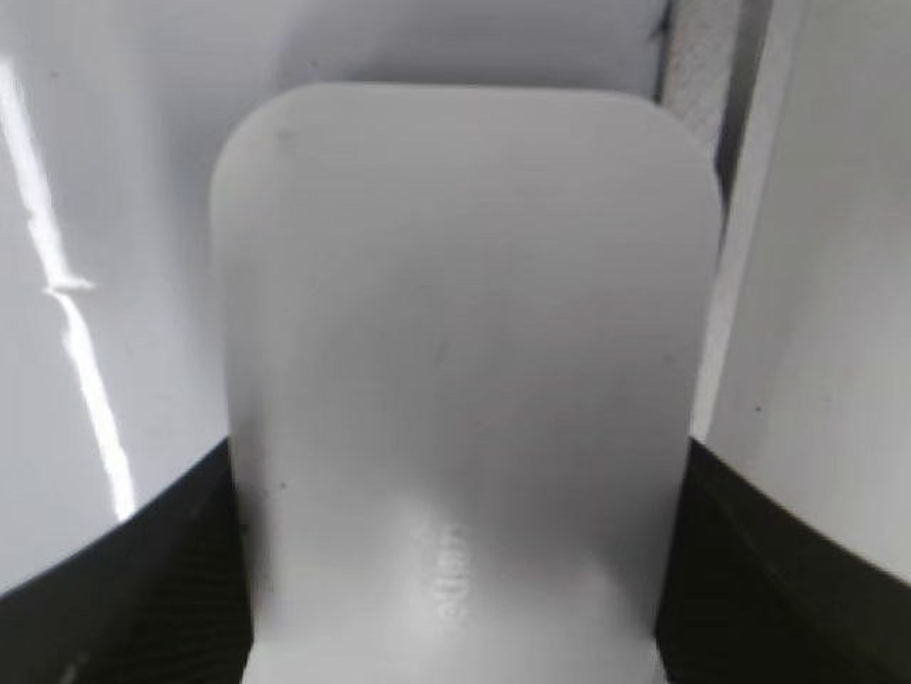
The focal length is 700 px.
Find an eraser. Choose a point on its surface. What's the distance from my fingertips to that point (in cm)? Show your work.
Where the fingertips would meet: at (452, 462), depth ≈ 12.1 cm
Eraser: at (456, 329), depth ≈ 9.2 cm
Forward = object depth − fingertip depth = 9.2 − 12.1 = -2.9 cm
Right of the fingertips ≈ 0.1 cm
Down from the fingertips ≈ -2.4 cm
Total distance = √(forward² + right² + down²) = √((-2.9)² + 0.1² + (-2.4)²) = 3.8 cm
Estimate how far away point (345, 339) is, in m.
0.09
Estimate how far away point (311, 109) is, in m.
0.08
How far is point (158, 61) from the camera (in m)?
0.11
